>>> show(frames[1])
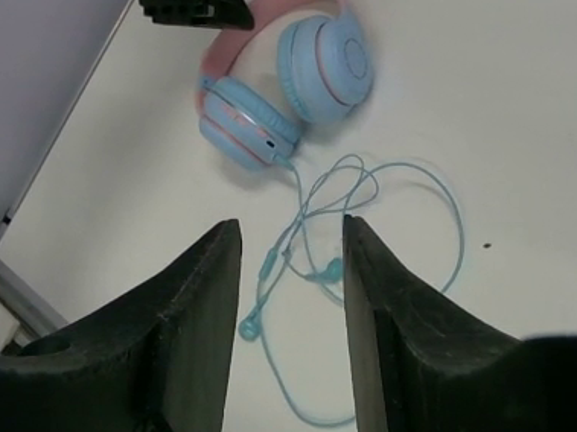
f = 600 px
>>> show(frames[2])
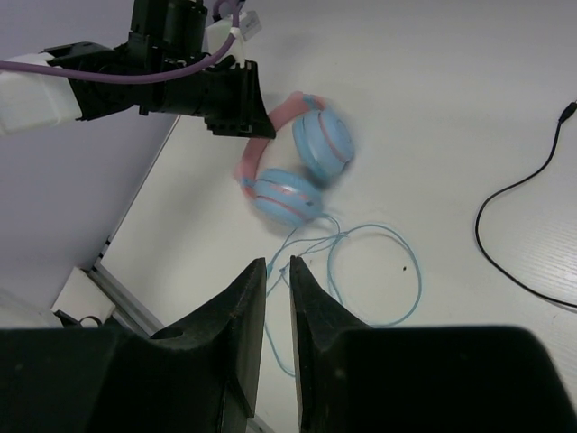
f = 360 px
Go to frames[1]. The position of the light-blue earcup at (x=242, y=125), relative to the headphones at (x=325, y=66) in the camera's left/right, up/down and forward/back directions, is 0.065 meters to the left, 0.044 meters down and 0.024 meters forward.
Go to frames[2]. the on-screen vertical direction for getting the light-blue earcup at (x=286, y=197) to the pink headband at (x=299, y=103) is up
